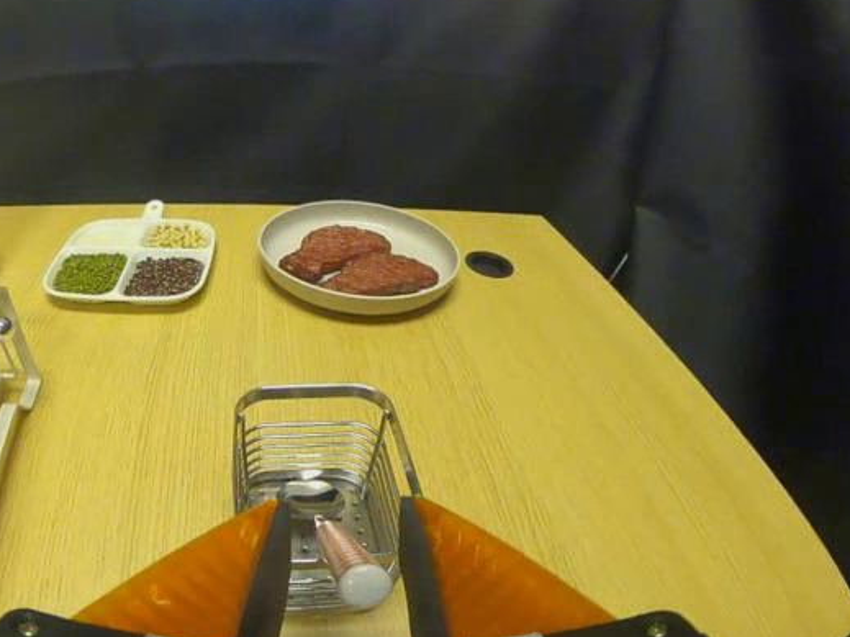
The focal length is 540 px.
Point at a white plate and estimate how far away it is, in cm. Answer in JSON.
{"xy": [416, 238], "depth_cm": 54.3}
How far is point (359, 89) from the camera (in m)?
0.70
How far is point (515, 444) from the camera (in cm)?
32.8
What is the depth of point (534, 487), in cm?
29.7
